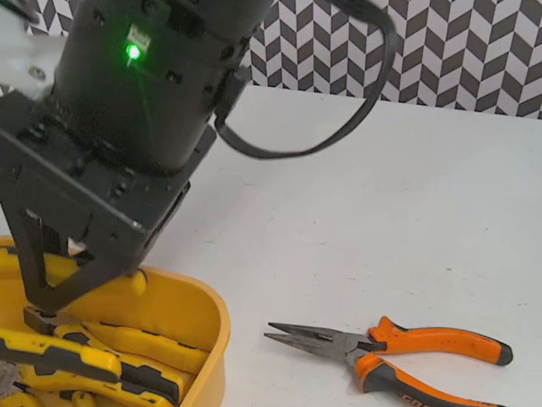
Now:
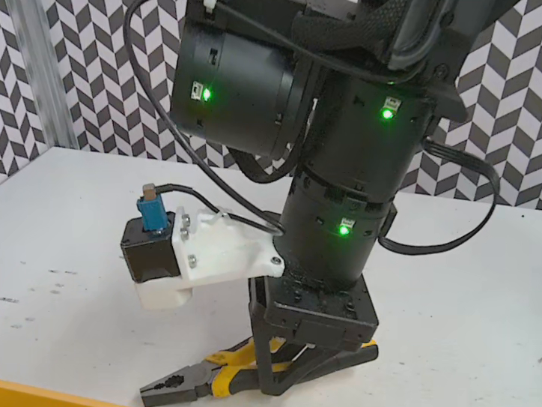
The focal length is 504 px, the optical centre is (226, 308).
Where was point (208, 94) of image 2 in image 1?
moved
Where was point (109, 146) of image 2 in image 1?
hidden
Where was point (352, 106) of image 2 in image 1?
moved
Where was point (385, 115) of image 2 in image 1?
moved
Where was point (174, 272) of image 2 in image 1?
moved
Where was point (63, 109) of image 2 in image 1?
hidden
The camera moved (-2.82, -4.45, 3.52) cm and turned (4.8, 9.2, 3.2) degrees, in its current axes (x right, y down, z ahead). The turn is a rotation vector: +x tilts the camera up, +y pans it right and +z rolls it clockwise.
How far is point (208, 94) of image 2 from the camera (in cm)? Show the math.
Same point in image 1: it moved, so can't triangulate
Estimated depth ≈ 24.1 cm
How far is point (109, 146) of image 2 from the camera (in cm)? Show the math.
Same point in image 1: hidden, so can't triangulate
Estimated depth ≈ 76.4 cm
